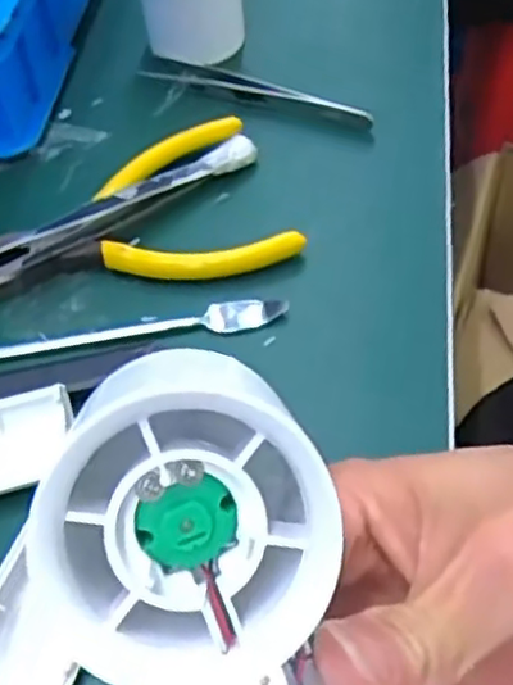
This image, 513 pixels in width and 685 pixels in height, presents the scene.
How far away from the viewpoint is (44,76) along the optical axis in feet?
1.322

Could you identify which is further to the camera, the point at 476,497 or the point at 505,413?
the point at 505,413

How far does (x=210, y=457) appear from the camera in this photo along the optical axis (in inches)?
6.66

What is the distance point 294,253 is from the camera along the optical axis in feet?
1.122

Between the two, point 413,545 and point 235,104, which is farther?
point 235,104

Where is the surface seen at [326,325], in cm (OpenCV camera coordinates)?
(2.7, -0.7, 33.5)

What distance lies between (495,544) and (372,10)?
328mm

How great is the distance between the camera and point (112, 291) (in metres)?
0.342

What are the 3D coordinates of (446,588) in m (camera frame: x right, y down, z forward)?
(0.043, 0.055, 0.203)

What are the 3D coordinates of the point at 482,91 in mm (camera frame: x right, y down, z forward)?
(285, -314, 1056)

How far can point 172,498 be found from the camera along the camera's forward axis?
0.567 ft

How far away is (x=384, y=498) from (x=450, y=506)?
1.7 centimetres

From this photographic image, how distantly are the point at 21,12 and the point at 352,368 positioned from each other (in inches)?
8.24

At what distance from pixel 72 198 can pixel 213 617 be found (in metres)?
0.239

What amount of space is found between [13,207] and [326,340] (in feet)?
0.488

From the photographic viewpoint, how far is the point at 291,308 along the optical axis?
0.336 m

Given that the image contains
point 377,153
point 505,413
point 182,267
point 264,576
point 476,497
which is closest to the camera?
point 264,576

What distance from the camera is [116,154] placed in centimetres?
39.0

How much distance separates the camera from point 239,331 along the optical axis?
12.90 inches

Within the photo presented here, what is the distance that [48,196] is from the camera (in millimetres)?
373

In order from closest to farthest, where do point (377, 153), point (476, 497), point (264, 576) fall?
point (264, 576) < point (476, 497) < point (377, 153)

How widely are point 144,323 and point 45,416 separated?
5.5 centimetres

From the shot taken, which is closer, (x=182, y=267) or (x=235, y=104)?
(x=182, y=267)
